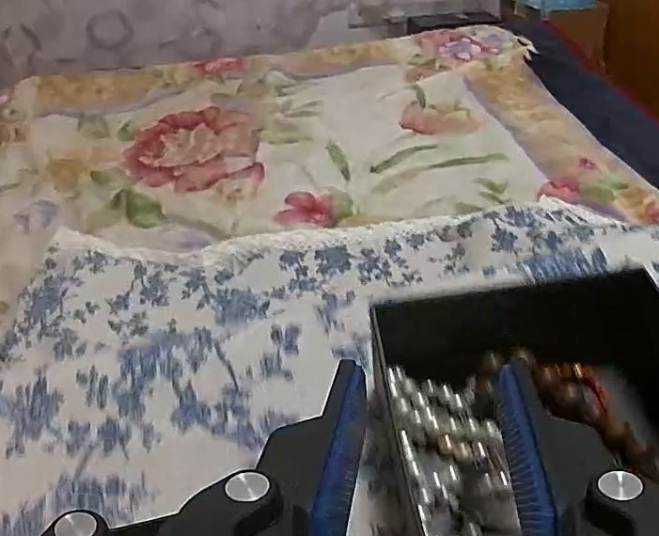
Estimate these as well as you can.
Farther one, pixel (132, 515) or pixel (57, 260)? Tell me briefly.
Pixel (57, 260), by depth.
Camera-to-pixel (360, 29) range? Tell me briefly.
About 78.9 inches from the camera.
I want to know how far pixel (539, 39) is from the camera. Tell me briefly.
50.2 inches.
